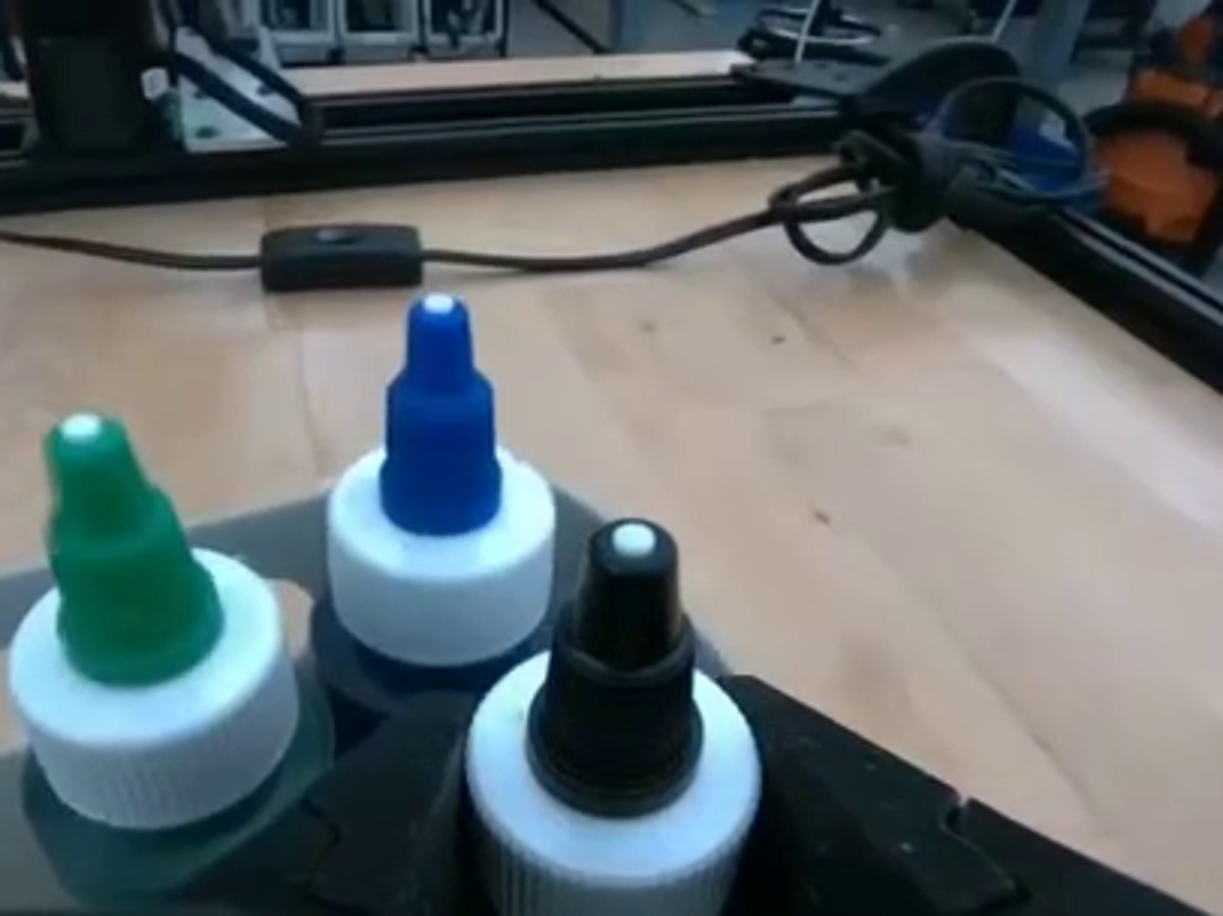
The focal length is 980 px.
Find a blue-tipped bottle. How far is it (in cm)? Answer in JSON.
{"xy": [435, 540], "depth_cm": 10.6}
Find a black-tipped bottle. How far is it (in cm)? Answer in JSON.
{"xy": [609, 790], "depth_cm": 8.3}
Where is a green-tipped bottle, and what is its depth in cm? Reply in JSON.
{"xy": [146, 652], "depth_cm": 9.3}
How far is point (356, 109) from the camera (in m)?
0.463
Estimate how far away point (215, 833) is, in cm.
10.1
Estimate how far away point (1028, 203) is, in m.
0.385
